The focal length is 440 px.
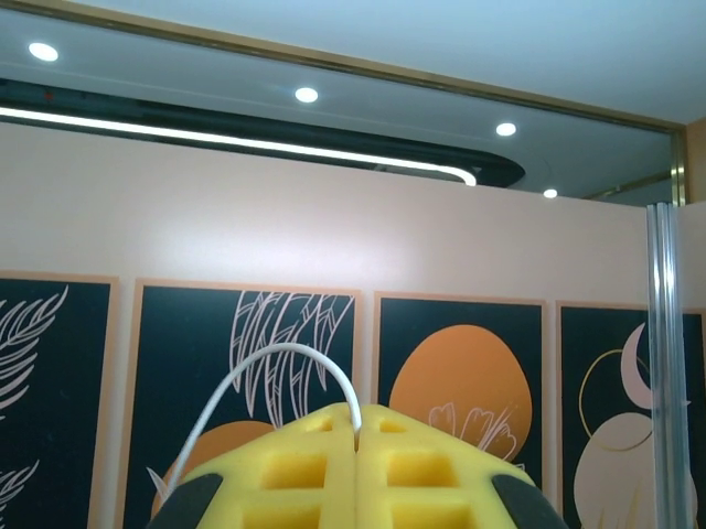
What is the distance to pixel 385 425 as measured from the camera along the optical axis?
83mm

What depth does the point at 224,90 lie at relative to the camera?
8.675 feet

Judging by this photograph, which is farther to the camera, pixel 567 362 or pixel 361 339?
pixel 567 362

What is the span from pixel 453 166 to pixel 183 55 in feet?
6.241

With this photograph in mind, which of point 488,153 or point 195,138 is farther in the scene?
point 488,153

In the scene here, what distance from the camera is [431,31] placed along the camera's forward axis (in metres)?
2.035

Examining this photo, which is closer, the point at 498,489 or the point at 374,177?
the point at 498,489

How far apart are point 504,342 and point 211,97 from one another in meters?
2.560

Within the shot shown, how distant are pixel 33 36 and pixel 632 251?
2.839 metres

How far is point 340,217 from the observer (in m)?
0.689

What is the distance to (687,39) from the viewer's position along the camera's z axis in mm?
2005

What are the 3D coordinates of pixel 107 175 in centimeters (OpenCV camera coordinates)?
(-33.8, -12.7, 60.1)

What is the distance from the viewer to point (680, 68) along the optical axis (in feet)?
7.174

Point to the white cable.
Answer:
(282, 349)

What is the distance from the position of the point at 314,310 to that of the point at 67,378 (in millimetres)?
341

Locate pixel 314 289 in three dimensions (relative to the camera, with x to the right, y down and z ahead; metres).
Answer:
(-0.055, 0.034, 0.668)

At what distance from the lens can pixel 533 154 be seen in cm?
314.6

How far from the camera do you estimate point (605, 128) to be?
2.777 meters
